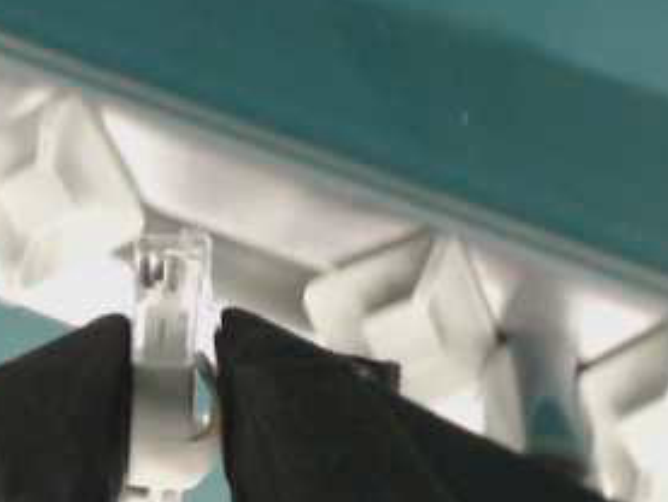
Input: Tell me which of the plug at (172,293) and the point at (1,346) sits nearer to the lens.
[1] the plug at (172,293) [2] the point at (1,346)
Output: [1]
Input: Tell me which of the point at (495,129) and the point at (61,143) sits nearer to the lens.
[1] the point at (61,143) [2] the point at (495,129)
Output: [1]
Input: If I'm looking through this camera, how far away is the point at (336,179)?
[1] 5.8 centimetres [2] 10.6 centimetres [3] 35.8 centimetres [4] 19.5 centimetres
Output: [4]
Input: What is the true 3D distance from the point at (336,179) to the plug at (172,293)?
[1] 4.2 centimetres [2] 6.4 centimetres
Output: [1]
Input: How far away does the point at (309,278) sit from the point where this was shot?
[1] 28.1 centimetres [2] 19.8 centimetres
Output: [2]
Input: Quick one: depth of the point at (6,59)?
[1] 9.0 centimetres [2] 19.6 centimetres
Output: [2]
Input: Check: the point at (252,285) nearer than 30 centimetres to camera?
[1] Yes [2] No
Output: [1]
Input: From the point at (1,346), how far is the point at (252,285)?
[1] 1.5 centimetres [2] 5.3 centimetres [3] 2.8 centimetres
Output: [2]
